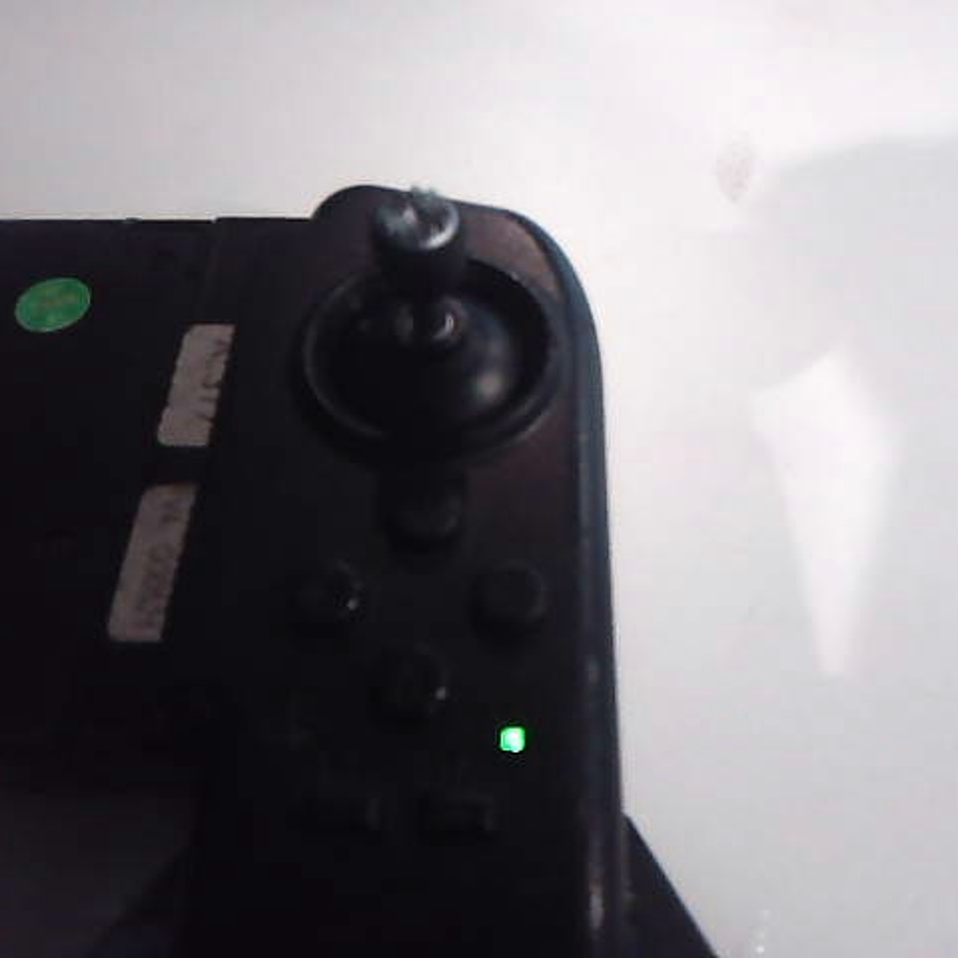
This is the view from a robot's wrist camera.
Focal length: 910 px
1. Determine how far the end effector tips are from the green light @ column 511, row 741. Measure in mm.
22 millimeters
